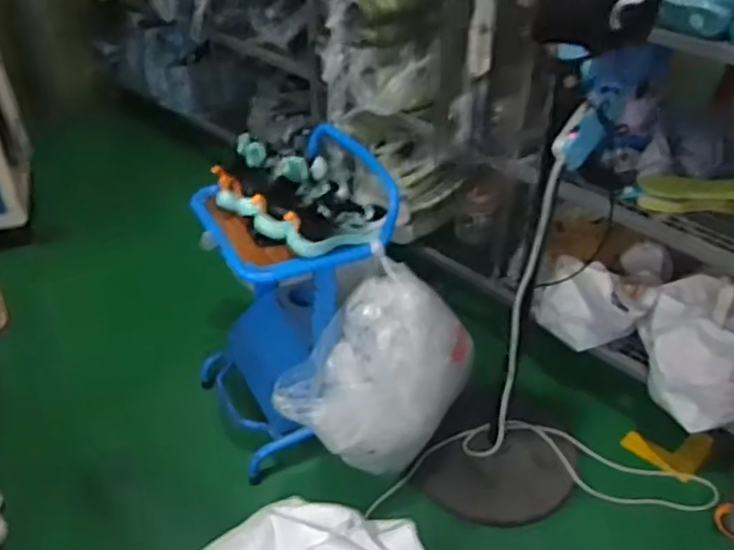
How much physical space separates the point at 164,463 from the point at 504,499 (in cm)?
82.8

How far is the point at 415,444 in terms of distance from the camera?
4.702 feet

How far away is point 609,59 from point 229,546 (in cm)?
128.1

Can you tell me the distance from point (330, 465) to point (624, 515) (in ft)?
2.28

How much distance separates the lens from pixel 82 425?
1.71 meters

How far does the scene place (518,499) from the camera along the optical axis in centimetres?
155.4

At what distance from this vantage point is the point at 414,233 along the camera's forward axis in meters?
1.98

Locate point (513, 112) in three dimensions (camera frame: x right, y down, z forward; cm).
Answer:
(34.6, -36.9, 163.5)

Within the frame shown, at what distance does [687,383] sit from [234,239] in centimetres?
103.1

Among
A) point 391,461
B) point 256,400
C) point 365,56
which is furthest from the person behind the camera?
point 365,56

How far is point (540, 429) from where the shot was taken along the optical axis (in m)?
1.57

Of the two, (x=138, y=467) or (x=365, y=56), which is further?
(x=365, y=56)

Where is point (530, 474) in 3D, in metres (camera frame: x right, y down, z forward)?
(0.393, 0.479, 1.558)

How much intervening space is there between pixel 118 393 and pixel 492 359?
40.52 inches

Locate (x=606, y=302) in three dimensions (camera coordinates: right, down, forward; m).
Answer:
(0.574, 0.072, 1.608)

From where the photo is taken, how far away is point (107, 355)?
1.97 m

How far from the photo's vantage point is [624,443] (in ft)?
5.30

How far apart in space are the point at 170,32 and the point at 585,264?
1.88 meters

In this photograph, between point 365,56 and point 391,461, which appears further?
point 365,56

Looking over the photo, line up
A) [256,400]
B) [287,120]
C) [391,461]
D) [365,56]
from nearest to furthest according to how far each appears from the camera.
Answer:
1. [391,461]
2. [256,400]
3. [365,56]
4. [287,120]

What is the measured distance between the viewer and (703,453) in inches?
61.61

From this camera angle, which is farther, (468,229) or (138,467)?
(468,229)

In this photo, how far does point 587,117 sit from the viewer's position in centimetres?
109.8
